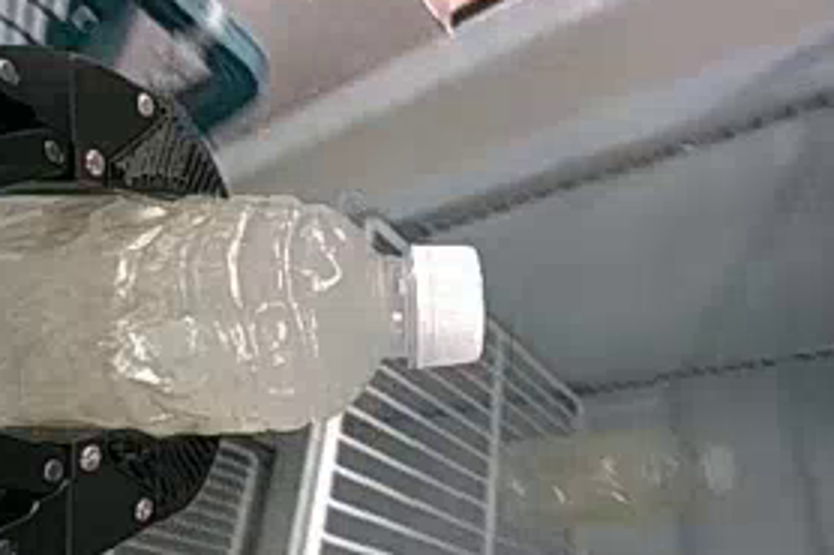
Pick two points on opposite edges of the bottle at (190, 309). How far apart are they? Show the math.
Actual span ~ 5.2 cm
Endpoints: (190, 199), (190, 430)
Span in the image = 430 - 199 = 231 px
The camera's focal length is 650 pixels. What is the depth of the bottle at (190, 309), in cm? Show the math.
Depth = focal length * actual span / span in the image = 650 * 5.2 / 231 = 14.6 cm
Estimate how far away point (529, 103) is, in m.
0.33
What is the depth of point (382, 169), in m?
0.38
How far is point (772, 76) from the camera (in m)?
0.30
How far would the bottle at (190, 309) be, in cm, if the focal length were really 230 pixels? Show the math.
Depth = focal length * actual span / span in the image = 230 * 5.2 / 231 = 5.2 cm
